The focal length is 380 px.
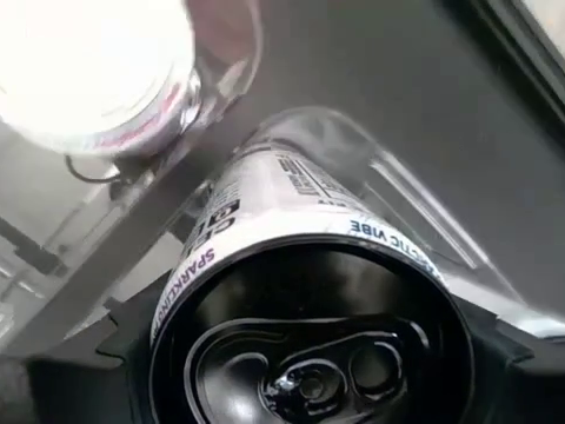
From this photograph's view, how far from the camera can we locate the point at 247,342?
0.07 meters

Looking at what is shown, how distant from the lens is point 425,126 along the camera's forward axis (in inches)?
10.75

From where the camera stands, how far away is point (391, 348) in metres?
0.07

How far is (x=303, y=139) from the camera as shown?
248 mm

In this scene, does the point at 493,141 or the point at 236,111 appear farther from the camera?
the point at 493,141

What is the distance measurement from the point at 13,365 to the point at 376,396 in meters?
0.06

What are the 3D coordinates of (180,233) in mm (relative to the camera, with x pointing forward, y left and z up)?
(234, 64, -14)

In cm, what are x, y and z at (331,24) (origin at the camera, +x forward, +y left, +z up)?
(24.4, -3.0, 11.9)

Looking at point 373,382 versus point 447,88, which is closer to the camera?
point 373,382

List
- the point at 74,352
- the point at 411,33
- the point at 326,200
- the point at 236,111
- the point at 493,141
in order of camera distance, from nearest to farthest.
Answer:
the point at 74,352 < the point at 326,200 < the point at 236,111 < the point at 411,33 < the point at 493,141

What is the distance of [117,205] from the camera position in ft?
0.72

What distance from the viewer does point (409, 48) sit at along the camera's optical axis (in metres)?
0.26

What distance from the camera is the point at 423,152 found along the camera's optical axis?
27.5 cm

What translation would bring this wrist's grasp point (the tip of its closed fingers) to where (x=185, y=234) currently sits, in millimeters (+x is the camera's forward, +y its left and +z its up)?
(125, 63, 5)

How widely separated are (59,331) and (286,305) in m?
0.21

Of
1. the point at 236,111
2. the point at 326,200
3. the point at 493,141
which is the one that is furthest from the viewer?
the point at 493,141

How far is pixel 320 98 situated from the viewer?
24.9cm

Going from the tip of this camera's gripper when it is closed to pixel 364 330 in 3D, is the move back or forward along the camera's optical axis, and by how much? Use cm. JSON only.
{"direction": "back", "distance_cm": 4.1}

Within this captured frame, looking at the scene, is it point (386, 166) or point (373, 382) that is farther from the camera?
point (386, 166)

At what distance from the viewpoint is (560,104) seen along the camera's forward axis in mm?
289

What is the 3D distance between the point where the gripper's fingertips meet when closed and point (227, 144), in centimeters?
14.4

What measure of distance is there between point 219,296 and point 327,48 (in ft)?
0.72

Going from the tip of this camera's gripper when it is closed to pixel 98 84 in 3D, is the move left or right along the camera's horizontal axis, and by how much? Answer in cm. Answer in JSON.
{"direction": "left", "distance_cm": 4.9}

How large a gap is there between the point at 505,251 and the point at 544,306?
0.07m

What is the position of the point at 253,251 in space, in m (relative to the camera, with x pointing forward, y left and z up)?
(0.066, 0.005, -0.007)

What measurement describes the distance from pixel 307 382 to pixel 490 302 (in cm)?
29.1
